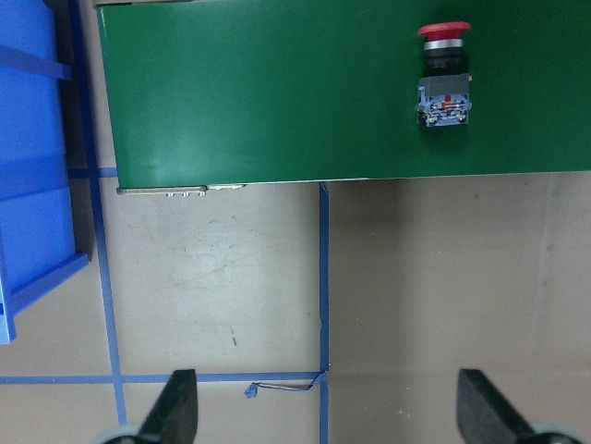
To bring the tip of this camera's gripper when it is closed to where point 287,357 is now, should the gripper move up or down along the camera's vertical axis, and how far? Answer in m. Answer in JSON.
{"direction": "down", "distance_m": 0.096}

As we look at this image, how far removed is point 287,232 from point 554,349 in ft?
1.104

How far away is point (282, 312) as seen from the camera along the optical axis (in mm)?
481

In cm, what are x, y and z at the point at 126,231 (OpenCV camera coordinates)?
(-18.4, 0.9, 46.0)

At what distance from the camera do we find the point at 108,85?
36.0 cm

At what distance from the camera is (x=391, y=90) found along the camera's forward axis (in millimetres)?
360

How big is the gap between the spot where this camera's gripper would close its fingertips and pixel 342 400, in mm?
378

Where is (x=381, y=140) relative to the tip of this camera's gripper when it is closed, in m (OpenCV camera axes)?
(0.060, -0.129, 0.208)

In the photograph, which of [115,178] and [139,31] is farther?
[115,178]

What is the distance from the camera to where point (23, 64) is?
34.5 cm

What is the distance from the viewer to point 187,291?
47.5cm

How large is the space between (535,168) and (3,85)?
44.3cm

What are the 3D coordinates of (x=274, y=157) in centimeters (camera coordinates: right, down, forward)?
(-2.0, -5.7, 37.1)

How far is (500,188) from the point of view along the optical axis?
0.451 metres

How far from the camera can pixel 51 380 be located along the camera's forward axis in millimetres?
498

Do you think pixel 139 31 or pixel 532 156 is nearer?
pixel 139 31

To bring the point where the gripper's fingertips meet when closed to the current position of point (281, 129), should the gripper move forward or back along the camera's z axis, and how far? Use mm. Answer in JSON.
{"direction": "forward", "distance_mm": 206}

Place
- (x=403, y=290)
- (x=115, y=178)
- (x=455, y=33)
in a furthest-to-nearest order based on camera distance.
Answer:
(x=403, y=290) → (x=115, y=178) → (x=455, y=33)

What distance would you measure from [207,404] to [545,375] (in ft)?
1.305

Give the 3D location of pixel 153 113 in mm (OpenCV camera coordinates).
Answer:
(-122, -94, 363)

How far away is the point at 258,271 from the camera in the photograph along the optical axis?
1.543 feet

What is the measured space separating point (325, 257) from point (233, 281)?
105 mm

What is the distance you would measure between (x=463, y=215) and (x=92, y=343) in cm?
43.6

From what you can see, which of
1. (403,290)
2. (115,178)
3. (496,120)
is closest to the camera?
(496,120)

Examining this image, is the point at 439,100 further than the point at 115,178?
No

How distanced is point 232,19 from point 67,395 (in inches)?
17.85

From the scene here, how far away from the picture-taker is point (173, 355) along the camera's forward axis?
19.36 inches
